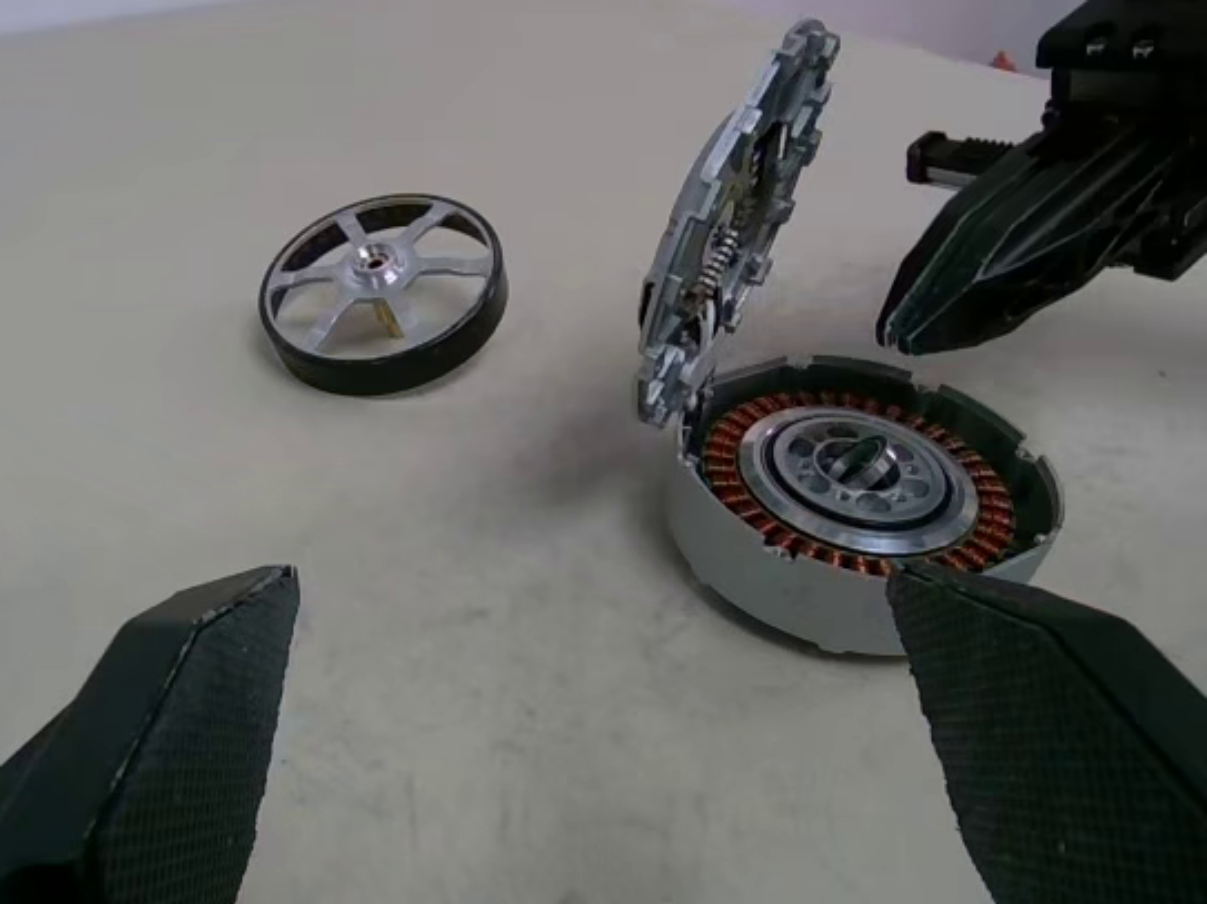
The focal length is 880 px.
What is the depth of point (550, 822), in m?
0.164
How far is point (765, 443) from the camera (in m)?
0.211
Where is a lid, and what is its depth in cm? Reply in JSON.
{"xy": [741, 225], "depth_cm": 17.7}
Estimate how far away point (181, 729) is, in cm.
7.0
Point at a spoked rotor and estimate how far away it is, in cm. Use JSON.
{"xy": [387, 296], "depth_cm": 26.7}
